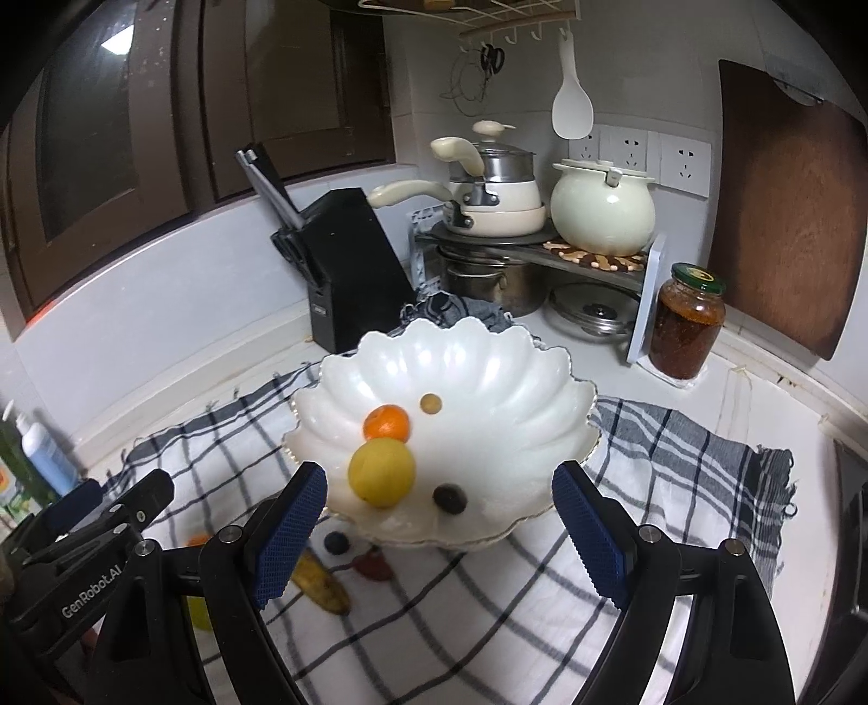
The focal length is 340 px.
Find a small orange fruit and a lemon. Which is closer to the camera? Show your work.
Small orange fruit: at (387, 422), depth: about 30.8 cm
Lemon: at (381, 473), depth: about 25.0 cm
Comparison: 25.0 < 30.8
Closer: lemon
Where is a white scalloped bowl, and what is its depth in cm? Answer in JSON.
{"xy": [514, 415], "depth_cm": 35.2}
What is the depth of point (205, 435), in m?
0.360
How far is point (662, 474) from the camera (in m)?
0.270
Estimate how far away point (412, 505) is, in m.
0.271
